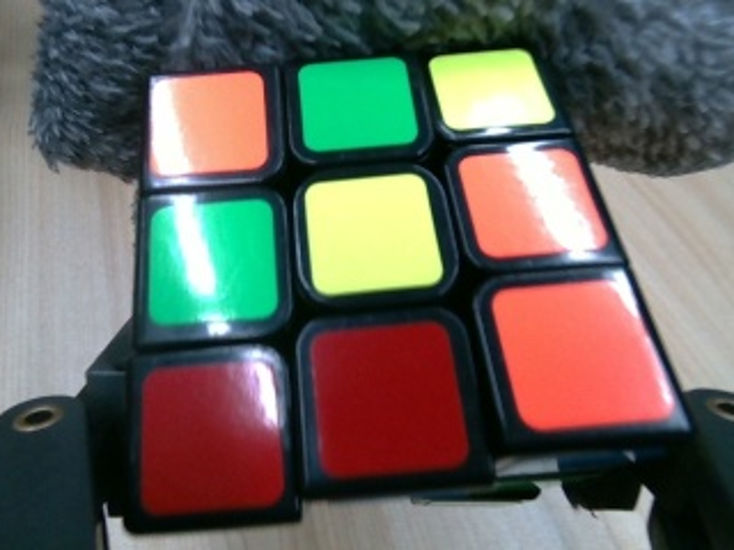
For the grey fluffy cloth located at (675, 69), the stationary target, which direction must the colour cube located at (397, 342) be moved horizontally in the image?
A) right
B) left
-> A
Is the measured width of the colour cube located at (397, 342) below 4 cm?
A) No
B) Yes
-> A
in the photo, does the colour cube located at (397, 342) have to go down or up to get to the grey fluffy cloth located at (675, 69)?
A) down
B) up
-> B
